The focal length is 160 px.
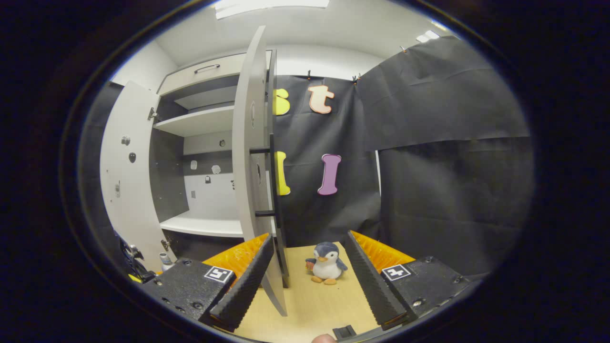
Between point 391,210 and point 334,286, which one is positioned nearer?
point 334,286

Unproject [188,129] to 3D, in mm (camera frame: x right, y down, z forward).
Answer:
(-511, -227, 494)

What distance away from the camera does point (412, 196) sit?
66.4 centimetres

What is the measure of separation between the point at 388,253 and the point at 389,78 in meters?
0.999

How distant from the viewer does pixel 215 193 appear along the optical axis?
0.620m

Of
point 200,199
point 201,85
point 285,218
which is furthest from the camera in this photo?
point 285,218

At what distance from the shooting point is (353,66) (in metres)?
1.084

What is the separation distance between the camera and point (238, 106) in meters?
0.160

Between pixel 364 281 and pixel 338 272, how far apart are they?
25.41 inches

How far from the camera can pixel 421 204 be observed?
0.613 meters

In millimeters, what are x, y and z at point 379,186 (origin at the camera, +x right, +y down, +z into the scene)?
(530, 99, 1004)

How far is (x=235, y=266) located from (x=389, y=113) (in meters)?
0.948

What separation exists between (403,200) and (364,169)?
0.377 metres

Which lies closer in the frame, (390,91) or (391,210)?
(390,91)

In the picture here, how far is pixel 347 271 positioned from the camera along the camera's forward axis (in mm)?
606

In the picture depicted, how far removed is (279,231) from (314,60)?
1516 mm

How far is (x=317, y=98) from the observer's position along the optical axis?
0.967m

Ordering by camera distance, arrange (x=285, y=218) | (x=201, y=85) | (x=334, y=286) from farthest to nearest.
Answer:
(x=285, y=218)
(x=334, y=286)
(x=201, y=85)

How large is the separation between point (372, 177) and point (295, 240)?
724mm

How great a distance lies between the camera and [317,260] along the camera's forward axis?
1.889ft

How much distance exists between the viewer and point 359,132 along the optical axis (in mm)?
996

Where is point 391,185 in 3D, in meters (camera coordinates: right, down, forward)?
(0.523, 0.070, 0.815)

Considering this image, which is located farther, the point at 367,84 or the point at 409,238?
the point at 367,84
